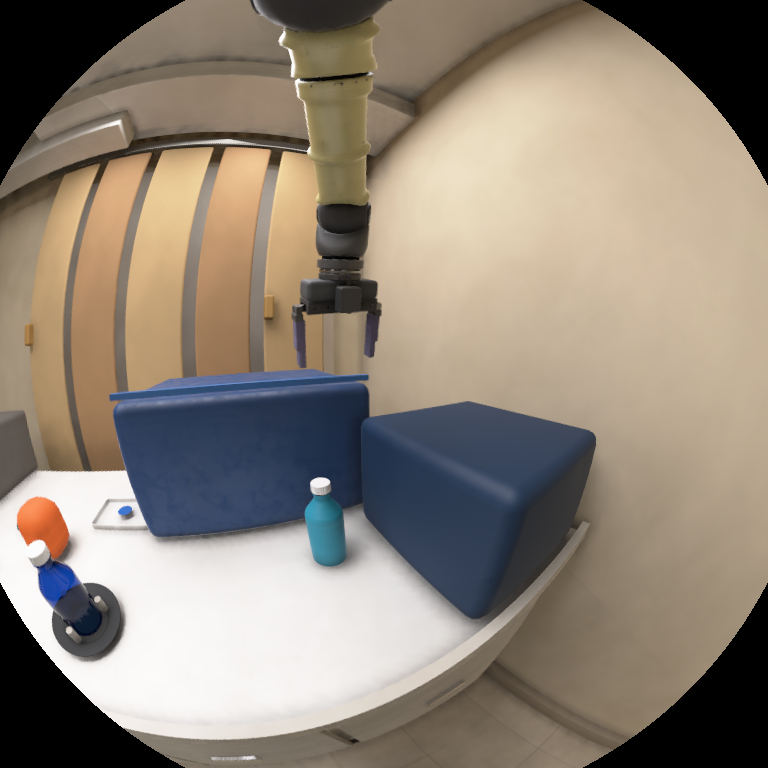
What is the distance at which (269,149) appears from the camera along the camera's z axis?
0.829 m

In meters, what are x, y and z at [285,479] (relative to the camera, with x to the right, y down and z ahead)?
(-0.210, 0.203, 0.502)

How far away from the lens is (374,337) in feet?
1.413

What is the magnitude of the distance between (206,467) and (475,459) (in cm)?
48.4

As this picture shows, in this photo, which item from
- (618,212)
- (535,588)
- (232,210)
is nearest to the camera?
(535,588)

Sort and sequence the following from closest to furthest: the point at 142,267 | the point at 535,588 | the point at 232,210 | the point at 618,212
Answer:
the point at 535,588, the point at 618,212, the point at 142,267, the point at 232,210

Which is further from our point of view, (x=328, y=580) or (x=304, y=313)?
(x=304, y=313)

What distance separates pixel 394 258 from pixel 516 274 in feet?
2.052

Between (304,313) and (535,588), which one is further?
(304,313)

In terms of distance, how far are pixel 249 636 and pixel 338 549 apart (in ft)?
0.763

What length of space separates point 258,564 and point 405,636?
0.998ft

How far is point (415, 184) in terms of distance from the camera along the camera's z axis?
869 mm

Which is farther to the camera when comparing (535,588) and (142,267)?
(142,267)

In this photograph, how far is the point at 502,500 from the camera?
9.37 inches

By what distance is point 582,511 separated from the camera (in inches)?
17.47

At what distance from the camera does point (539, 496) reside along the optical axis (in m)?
0.242

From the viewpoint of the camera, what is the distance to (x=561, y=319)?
49.2 cm

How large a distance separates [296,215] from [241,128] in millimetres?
646

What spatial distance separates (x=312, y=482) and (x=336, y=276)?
0.326 m

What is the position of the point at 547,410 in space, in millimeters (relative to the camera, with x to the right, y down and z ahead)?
(397, 64, 545)

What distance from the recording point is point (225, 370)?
3.049ft

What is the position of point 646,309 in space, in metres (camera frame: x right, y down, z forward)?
(0.516, -0.146, 0.310)

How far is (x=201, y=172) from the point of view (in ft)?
2.254
